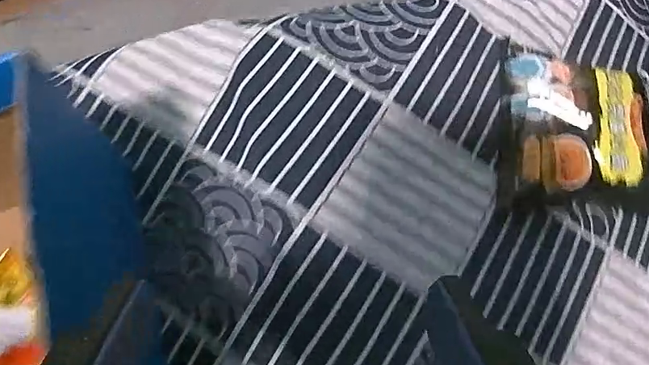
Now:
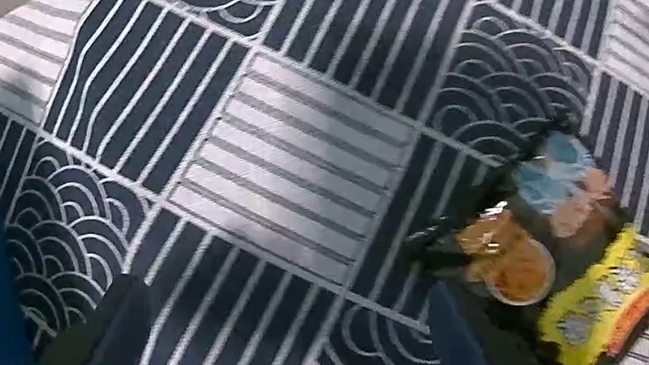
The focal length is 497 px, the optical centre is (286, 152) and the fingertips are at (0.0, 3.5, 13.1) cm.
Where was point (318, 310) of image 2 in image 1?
[422, 318]
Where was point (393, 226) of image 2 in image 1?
[482, 256]
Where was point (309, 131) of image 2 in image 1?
[424, 174]
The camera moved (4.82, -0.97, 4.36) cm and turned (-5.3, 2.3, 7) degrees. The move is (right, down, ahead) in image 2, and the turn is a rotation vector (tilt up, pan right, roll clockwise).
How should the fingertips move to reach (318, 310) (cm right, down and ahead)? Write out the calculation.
Match in image 1: (422, 318)
Lens distortion: too large to triangulate
Estimated depth ≈ 17.1 cm
Right of the camera ≈ 1.1 cm
Down from the camera ≈ 5.7 cm
From the fingertips = (right, down, depth) − fingertips = (1.1, 5.7, 17.1) − (0.0, 3.5, 13.1) = (1.1, 2.2, 4.0) cm
Would the fingertips close on that exact spot? no
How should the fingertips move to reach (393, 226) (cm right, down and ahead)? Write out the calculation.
Match in image 1: (482, 256)
Lens distortion: too large to triangulate
Estimated depth ≈ 18.4 cm
Right of the camera ≈ 4.1 cm
Down from the camera ≈ 2.8 cm
From the fingertips = (right, down, depth) − fingertips = (4.1, 2.8, 18.4) − (0.0, 3.5, 13.1) = (4.1, -0.7, 5.3) cm
Would the fingertips close on that exact spot? no
